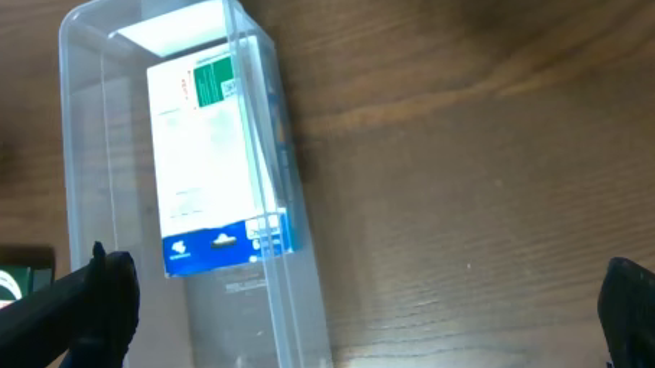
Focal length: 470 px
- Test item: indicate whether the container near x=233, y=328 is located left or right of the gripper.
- Left
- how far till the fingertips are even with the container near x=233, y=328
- Roughly 190 mm
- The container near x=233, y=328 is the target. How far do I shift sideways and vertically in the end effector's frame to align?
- Left: 106 mm / down: 224 mm
